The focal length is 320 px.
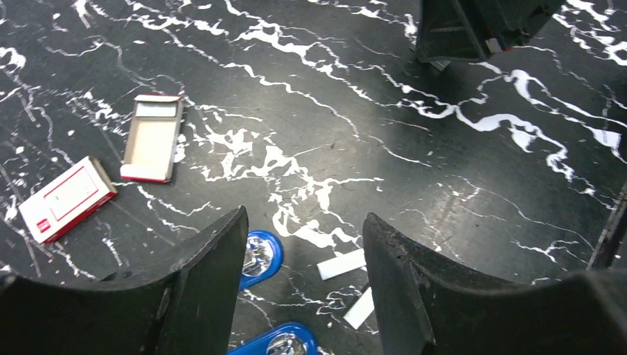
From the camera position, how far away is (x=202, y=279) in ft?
0.296

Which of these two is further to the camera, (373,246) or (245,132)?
(245,132)

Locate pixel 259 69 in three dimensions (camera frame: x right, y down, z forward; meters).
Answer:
(-0.042, -0.097, 0.279)

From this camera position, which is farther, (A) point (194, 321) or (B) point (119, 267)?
(B) point (119, 267)

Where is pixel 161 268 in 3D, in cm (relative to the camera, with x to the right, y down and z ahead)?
(-3.8, 2.3, 8.4)

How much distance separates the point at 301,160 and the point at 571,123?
0.214 meters

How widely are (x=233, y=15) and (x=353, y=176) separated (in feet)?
0.611

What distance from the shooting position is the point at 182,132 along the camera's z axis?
27.2 centimetres

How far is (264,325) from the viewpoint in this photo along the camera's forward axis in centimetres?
23.6

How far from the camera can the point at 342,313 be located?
0.764 ft

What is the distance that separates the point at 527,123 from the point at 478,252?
0.111m

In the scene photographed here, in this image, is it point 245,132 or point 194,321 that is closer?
point 194,321

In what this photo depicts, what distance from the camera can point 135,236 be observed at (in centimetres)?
25.7

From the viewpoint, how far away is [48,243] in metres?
0.262

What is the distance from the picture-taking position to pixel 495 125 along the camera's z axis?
0.252 metres

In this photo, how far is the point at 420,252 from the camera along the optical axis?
9.7 cm

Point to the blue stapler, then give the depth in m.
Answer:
(260, 254), 0.237 m
